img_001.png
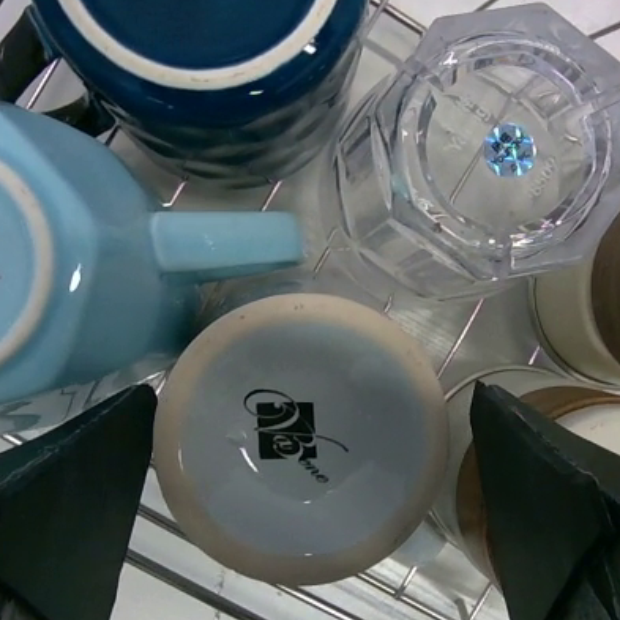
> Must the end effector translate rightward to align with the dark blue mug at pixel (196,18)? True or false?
False
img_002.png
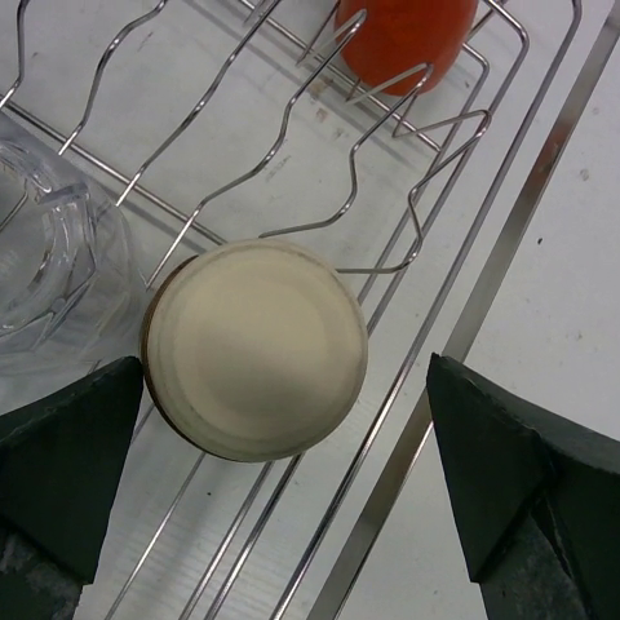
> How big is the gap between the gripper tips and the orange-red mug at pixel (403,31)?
176 millimeters
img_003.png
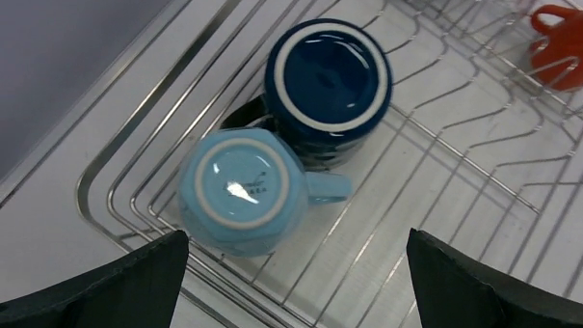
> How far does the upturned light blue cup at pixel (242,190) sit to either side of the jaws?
Left 28 millimeters
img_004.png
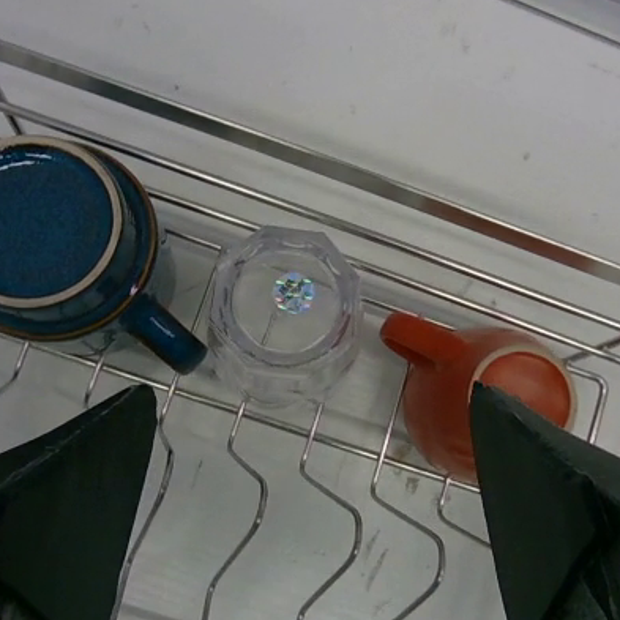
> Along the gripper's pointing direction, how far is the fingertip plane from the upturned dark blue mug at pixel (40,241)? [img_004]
52 millimeters
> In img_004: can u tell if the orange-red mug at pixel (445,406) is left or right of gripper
Right
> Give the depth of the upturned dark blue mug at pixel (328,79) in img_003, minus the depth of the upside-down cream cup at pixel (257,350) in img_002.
87 millimeters
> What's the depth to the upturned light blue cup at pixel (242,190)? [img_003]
191 millimeters
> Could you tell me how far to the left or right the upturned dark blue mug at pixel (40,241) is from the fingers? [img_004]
Left 75 millimeters
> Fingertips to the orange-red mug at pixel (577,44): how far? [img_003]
321 millimeters
